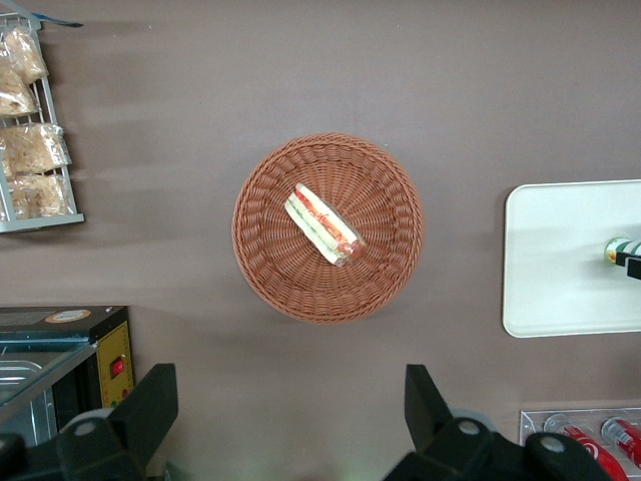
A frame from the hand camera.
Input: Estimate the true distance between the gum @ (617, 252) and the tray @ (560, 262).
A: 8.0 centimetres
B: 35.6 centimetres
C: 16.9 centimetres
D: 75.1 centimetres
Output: A
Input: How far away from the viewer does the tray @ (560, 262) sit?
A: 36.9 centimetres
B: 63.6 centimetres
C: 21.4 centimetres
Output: B
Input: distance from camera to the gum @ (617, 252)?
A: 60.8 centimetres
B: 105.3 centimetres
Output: A
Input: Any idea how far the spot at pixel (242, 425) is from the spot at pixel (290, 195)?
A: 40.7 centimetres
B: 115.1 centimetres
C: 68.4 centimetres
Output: A
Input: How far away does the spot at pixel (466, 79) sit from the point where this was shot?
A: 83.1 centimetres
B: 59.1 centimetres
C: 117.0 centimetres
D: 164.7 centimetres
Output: B
